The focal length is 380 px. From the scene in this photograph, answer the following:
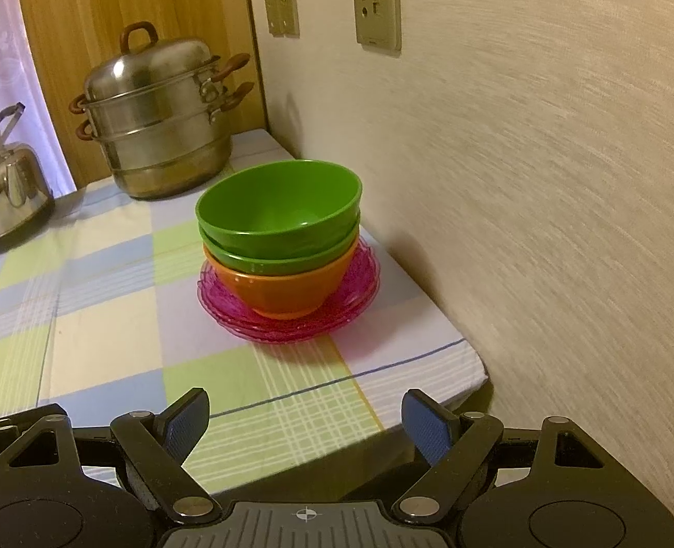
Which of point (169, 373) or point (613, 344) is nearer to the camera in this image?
point (613, 344)

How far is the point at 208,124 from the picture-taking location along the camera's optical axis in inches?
24.88

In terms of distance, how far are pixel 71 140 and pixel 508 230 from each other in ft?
2.976

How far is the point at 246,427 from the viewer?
0.310 metres

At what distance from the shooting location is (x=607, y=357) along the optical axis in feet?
0.683

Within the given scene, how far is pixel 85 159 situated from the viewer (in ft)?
2.468

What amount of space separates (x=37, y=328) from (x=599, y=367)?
2.092ft

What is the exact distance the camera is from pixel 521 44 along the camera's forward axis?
20.1cm

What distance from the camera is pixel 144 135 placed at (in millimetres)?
579

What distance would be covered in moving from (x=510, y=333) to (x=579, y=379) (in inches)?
3.22

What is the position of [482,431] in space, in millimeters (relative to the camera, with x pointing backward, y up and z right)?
(-84, -37, 36)

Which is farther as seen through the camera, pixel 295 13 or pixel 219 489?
pixel 295 13

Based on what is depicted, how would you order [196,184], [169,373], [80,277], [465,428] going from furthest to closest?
[196,184] → [80,277] → [169,373] → [465,428]

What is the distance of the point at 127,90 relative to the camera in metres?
0.528

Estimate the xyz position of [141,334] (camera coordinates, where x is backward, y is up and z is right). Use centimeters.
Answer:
(-40.3, -6.8, -22.5)

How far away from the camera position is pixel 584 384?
0.231 m

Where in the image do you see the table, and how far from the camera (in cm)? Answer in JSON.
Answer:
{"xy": [99, 337], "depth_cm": 40.4}

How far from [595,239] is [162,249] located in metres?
0.539

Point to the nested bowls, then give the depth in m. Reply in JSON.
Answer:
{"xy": [278, 234], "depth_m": 0.288}
